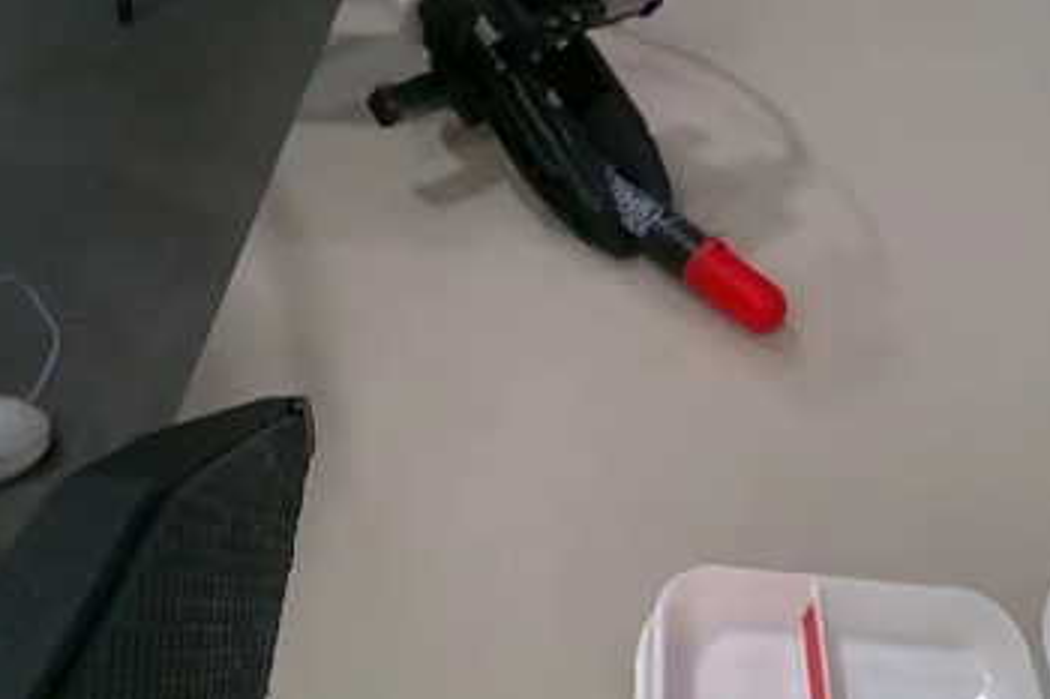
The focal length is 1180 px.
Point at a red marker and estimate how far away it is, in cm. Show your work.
Position in the image: (676, 244)
Edge pixels: (612, 195), (782, 323)
Size in the image = √((782 - 612)² + (323 - 195)²) = 213 px
True size ≈ 7.0 cm
Depth = focal length · true size / size in the image = 1180 · 7.0 / 213 = 38.8 cm
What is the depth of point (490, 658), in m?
0.274
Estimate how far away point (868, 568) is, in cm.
30.5
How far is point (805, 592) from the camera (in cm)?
28.8
